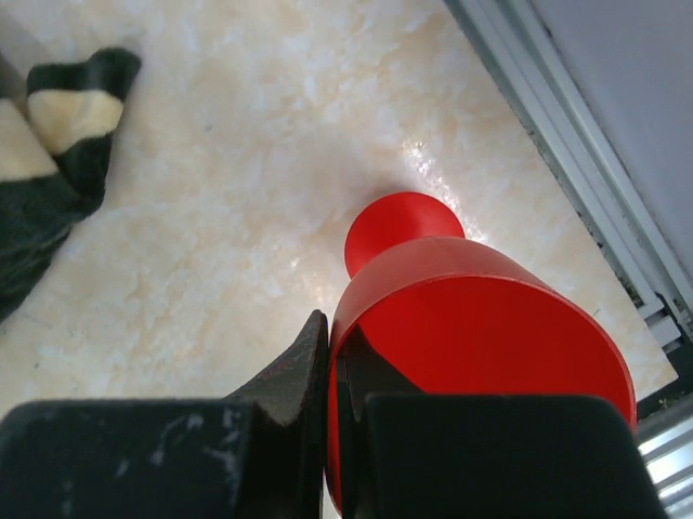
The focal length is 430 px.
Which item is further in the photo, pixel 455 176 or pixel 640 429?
pixel 640 429

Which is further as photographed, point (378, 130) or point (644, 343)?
point (644, 343)

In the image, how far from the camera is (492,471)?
1.21 inches

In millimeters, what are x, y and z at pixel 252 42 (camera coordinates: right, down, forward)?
(-61, -143, 273)

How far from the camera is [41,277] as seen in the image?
0.295 meters

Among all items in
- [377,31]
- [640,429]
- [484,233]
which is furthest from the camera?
[640,429]

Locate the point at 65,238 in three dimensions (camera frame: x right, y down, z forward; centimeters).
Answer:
(-19.5, -1.7, 29.2)

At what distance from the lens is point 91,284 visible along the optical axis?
315 millimetres

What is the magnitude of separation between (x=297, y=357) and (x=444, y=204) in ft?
0.686

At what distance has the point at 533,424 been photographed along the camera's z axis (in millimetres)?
33

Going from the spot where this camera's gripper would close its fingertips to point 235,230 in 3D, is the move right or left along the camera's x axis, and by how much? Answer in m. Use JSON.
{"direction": "left", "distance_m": 0.075}

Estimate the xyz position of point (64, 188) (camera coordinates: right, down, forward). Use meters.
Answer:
(-0.162, -0.043, 0.242)

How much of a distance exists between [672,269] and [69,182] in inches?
16.46

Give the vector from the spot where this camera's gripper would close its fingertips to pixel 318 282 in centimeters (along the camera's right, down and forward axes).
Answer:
(-1.6, -0.6, 16.2)

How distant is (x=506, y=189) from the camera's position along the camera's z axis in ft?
0.962

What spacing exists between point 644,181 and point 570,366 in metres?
0.241

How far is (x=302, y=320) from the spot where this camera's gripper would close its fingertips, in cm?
17.4

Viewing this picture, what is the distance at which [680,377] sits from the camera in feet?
1.085

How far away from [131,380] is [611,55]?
420 millimetres

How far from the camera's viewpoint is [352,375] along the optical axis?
0.291 feet

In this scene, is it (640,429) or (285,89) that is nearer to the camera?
(285,89)

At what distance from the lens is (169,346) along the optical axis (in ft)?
1.072

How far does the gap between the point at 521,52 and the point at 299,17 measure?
0.487 feet

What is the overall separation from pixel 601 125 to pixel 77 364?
1.415ft

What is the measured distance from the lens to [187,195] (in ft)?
0.977

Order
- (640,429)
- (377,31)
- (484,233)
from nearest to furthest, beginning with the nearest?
(377,31) → (484,233) → (640,429)

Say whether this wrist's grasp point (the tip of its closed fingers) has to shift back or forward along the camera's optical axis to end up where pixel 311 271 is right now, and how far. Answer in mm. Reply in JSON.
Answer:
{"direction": "forward", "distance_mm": 161}
